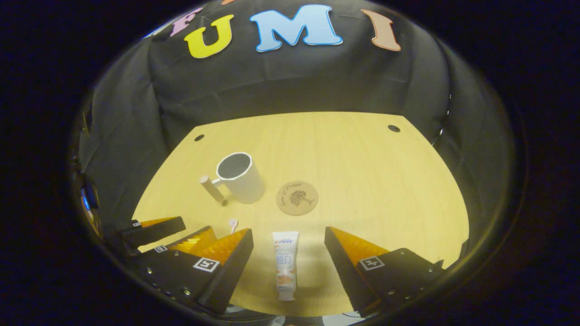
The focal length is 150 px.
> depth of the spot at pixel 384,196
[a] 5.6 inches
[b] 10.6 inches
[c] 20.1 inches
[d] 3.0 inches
b
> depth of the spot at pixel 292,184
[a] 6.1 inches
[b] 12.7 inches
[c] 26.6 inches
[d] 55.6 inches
b
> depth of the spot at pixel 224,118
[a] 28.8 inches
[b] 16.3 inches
a
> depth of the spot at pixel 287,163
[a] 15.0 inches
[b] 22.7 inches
a
